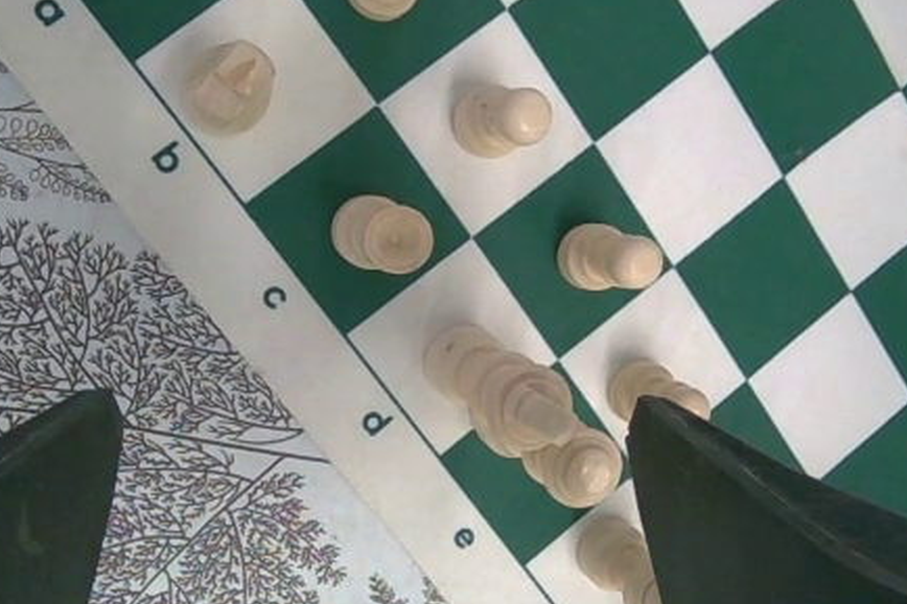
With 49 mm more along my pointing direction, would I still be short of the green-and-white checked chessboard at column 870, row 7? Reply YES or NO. YES
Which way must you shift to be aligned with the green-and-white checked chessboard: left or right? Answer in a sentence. Measured against the claw, the green-and-white checked chessboard lies right.
